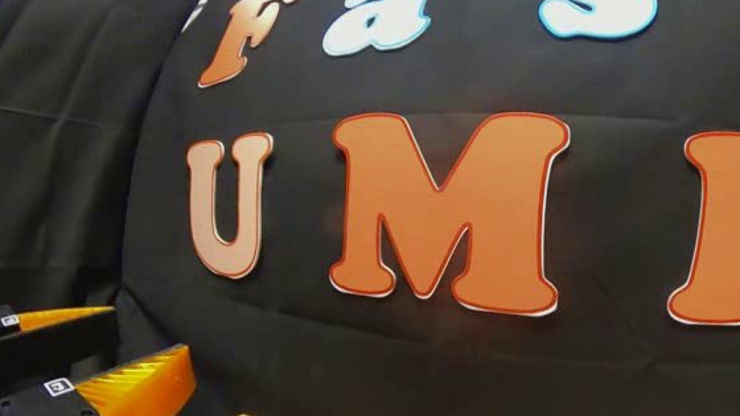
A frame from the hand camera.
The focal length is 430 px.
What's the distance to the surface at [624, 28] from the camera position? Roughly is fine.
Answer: ~468 millimeters
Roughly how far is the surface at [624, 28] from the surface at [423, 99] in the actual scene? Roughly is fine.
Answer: ~318 millimeters
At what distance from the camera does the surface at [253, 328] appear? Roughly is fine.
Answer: ~837 millimeters
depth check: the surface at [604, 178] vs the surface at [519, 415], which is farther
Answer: the surface at [519, 415]
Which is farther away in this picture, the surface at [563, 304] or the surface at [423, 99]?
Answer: the surface at [423, 99]
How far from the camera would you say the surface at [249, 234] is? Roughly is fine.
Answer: ~807 millimeters
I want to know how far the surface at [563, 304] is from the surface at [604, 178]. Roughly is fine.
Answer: ~202 millimeters
